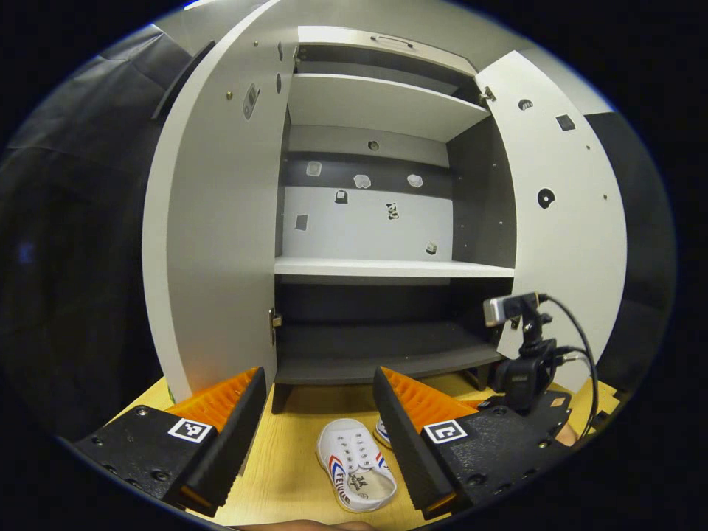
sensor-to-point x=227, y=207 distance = 13.6 centimetres
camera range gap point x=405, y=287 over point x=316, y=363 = 24.6 centimetres
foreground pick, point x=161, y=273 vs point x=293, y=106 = point x=161, y=273
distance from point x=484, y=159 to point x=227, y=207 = 58.9 centimetres
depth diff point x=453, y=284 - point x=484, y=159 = 16.7 centimetres
